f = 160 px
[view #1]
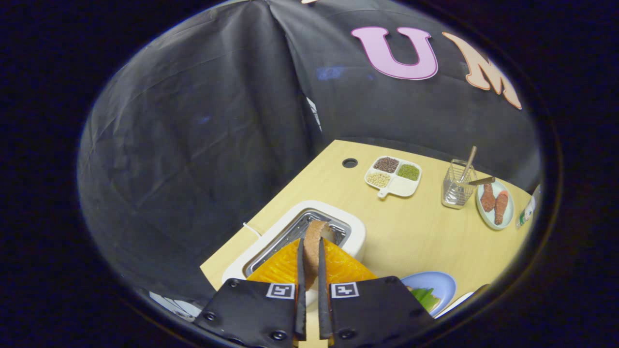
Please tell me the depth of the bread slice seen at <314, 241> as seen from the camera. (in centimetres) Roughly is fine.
13 cm

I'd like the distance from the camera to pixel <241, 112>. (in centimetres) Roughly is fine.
49 cm

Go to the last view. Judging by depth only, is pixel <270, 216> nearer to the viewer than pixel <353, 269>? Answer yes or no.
no

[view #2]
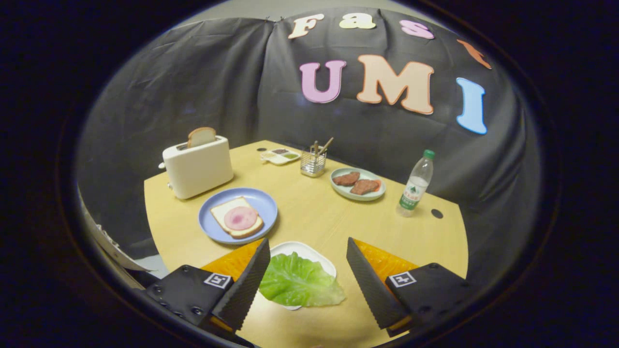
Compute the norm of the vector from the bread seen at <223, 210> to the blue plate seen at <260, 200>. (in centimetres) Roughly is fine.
11 cm

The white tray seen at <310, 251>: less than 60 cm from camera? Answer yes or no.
yes

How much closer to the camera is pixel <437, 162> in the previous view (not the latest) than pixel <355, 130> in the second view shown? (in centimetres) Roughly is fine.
30 cm

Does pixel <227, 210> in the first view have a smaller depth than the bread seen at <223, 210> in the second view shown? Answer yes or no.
no

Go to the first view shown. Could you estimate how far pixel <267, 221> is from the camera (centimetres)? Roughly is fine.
45 cm

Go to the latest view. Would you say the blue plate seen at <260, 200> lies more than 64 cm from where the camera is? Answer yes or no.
no

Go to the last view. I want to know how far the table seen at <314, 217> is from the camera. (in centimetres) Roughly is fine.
41 cm

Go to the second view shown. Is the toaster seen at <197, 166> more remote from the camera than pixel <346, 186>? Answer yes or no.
no

